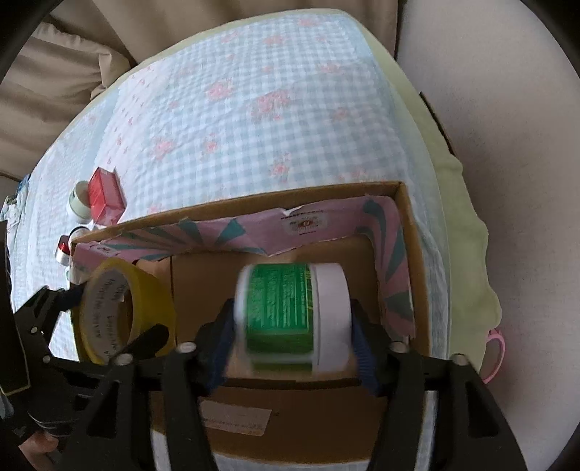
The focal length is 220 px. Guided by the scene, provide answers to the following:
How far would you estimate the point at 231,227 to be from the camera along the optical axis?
142 mm

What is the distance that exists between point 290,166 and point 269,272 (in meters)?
0.142

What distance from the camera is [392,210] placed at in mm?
114

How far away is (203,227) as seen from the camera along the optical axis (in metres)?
0.141

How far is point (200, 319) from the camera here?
0.690 ft

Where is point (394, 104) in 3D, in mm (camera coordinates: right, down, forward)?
(125, -172, 204)

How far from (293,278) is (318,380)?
5.03 inches

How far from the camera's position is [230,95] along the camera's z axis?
248mm

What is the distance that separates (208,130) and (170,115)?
10.3 cm

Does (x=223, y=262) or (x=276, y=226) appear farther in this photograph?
(x=223, y=262)

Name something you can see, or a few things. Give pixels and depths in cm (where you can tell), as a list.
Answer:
- pink ring (495,355)
- tape roll (152,290): 13.7 cm
- green label (279,308): 9.9 cm
- open cardboard box (236,207): 12.3 cm

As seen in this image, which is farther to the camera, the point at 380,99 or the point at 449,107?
the point at 449,107

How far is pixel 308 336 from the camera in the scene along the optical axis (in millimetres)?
94

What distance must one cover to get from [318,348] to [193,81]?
0.413 m

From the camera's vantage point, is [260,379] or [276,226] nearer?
[276,226]

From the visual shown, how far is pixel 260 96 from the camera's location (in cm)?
23.8

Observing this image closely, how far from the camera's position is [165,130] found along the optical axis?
0.859 feet

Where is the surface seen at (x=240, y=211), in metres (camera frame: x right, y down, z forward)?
(-0.028, -0.021, 0.125)
